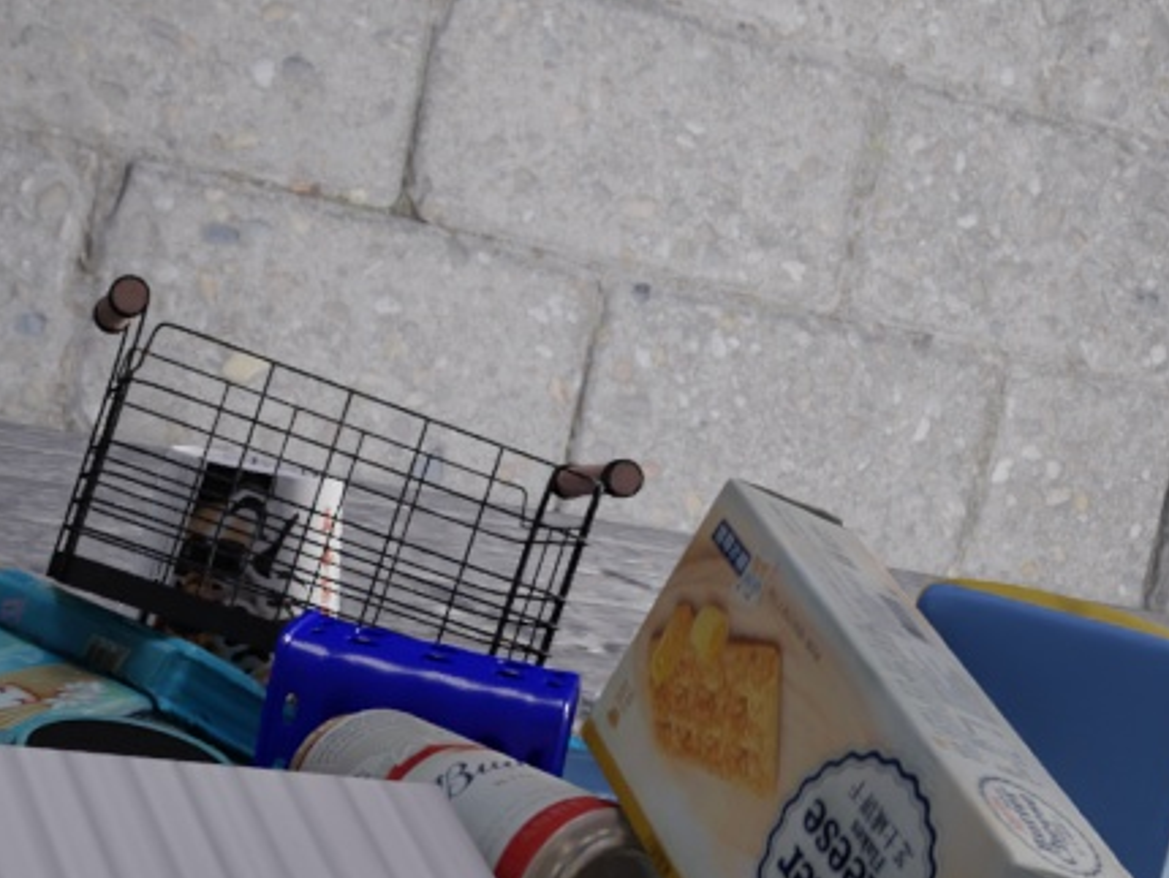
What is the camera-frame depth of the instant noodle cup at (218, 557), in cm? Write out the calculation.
Edges: (242, 458), (243, 669)
Real span across the line of sight: about 10.5 cm
Span in the image = sqrt((243 - 242)^2 + (669 - 458)^2) = 211 px
Focal length: about 2490 px
Distance from the camera = focal length * real span / span in the image = 2490 * 10.5 / 211 = 123.9 cm
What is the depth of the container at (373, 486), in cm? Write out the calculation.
Edges: (102, 294), (640, 494)
Real span across the line of sight: about 25.5 cm
Span in the image = sqrt((640 - 102)^2 + (494 - 294)^2) = 574 px
Distance from the camera = focal length * real span / span in the image = 2490 * 25.5 / 574 = 110.6 cm
